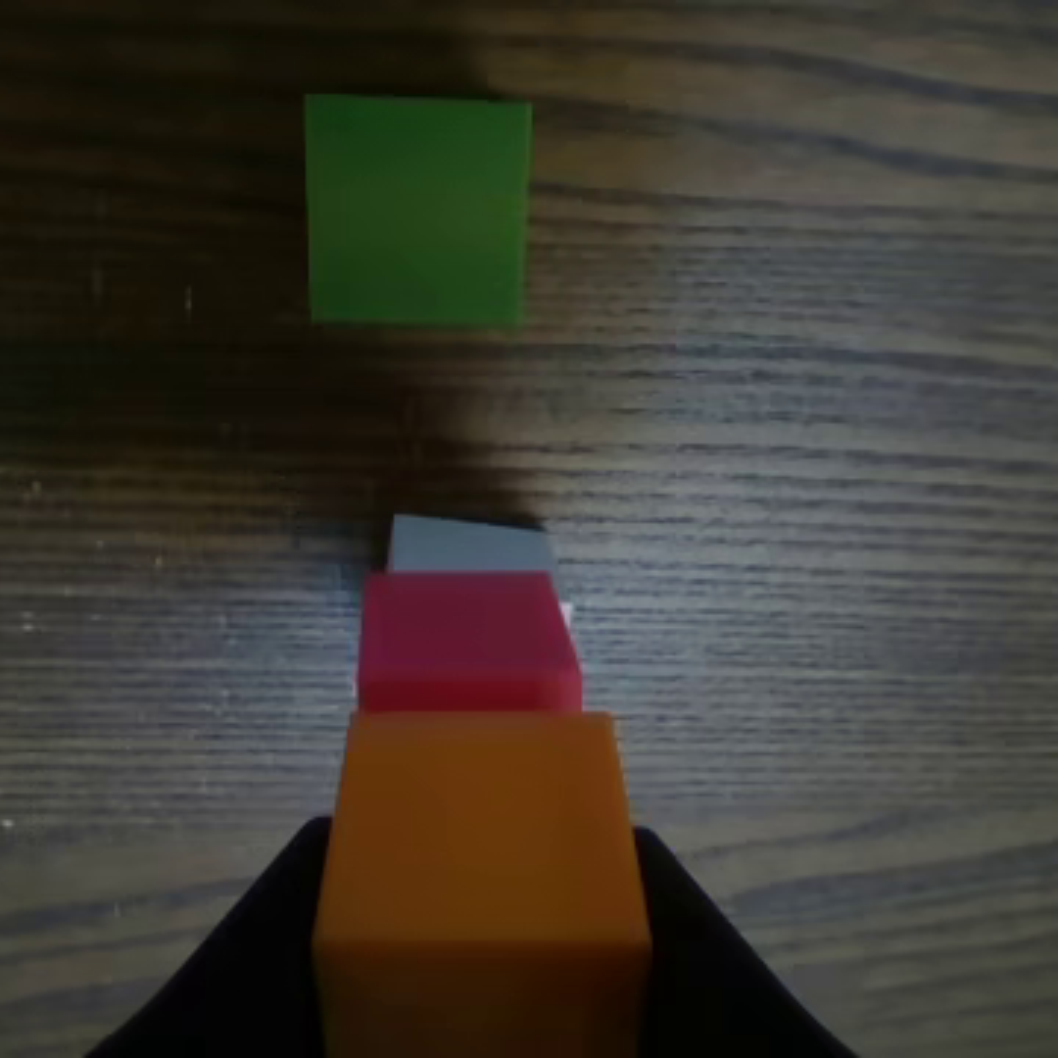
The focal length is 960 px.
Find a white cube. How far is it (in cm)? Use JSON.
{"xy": [471, 545], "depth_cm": 15.1}
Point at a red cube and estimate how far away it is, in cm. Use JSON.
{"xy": [471, 639], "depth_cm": 11.2}
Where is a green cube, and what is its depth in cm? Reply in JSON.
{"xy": [418, 204], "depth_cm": 11.0}
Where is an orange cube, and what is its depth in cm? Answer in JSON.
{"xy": [486, 862], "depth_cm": 7.8}
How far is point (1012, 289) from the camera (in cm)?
14.7
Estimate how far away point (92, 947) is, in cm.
18.3
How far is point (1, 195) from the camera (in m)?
0.132
